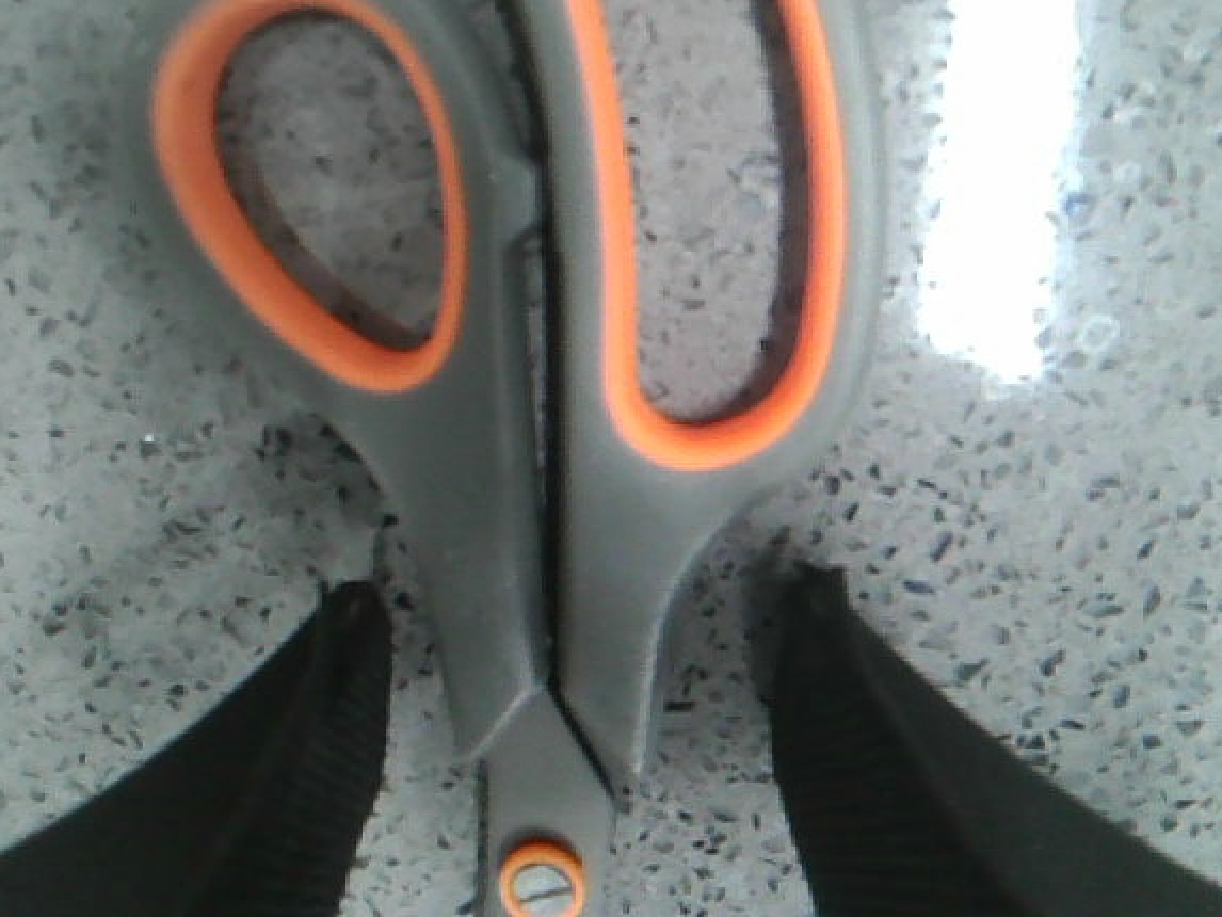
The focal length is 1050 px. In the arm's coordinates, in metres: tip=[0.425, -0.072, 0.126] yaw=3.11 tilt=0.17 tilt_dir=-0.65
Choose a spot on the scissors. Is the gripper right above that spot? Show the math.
Scissors: pixel (553, 687)
Where the gripper would land: (588, 653)
Gap right in the image ≈ -0.005 m
Gap up in the image ≈ -0.006 m
Image right, in the arm's axes = (cos(yaw), sin(yaw)) = (cos(3.11), sin(3.11)) = (-1.000, 0.032)
Image up, in the arm's axes = (-sin(yaw), cos(yaw)) = (-0.032, -1.000)
Move = gap right × image right + gap up × image up = -0.005 × (-1.000, 0.032) + (-0.006) × (-0.032, -1.000) = (0.005, 0.006) m
New position = tip + move = (0.425, -0.072) + (0.005, 0.006) = (0.430, -0.066) m
Distance to move = √(0.005² + 0.006²) = 0.008 m
Lined up (within 0.02 m)? 0.008 < 0.02, so yes
